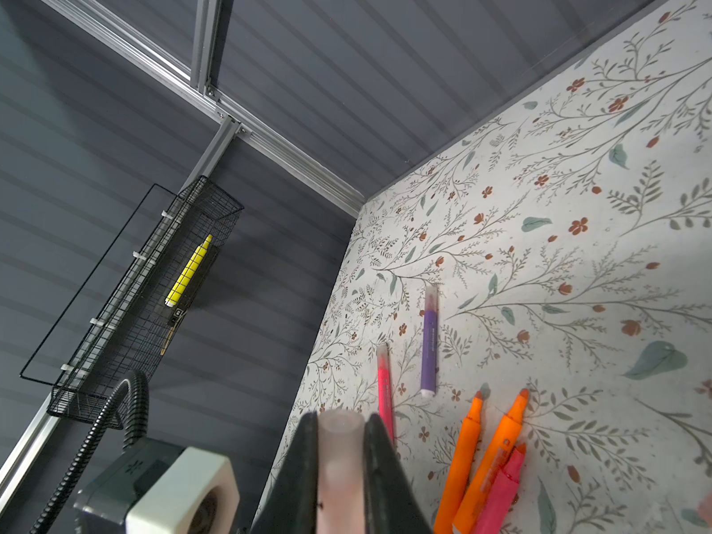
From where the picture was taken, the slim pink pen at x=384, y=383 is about 39.9 cm away.
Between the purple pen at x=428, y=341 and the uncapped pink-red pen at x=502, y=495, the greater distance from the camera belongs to the purple pen.
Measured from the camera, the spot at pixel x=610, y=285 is 24.5 cm away.
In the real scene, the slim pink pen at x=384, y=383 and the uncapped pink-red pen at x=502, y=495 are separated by 18.4 cm, point to point.
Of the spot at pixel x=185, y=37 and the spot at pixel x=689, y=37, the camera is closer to the spot at pixel x=689, y=37.
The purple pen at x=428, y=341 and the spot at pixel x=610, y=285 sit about 18.0 cm from each other.
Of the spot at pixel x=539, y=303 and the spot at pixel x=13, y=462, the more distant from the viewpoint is the spot at pixel x=13, y=462.
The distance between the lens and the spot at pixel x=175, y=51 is 60.9 cm.
